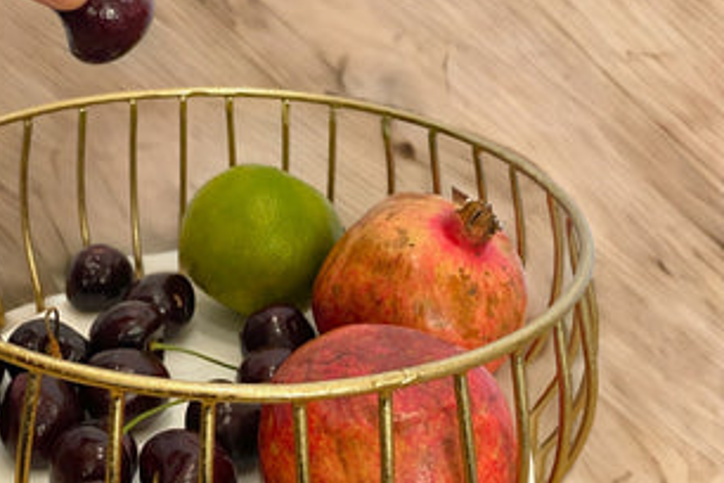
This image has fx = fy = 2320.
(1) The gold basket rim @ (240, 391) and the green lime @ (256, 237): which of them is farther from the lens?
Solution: the green lime
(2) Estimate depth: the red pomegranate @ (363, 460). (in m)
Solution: 0.717 m
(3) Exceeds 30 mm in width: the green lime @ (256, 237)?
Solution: yes
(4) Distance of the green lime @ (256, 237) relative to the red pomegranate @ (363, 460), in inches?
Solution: 5.7 in
